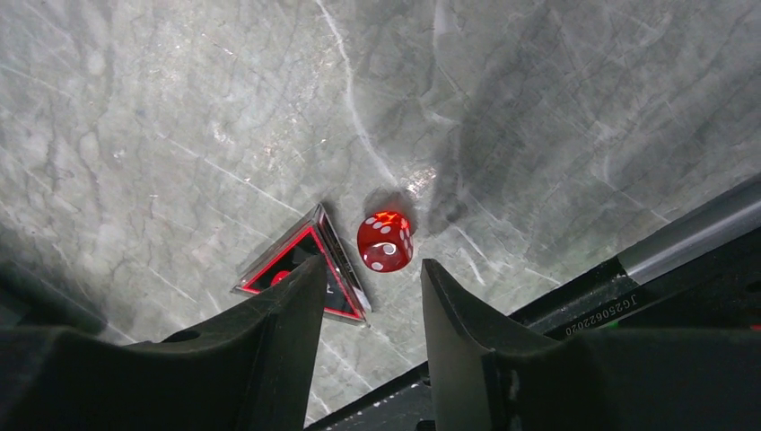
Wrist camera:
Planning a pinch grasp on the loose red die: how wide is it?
2.0 centimetres
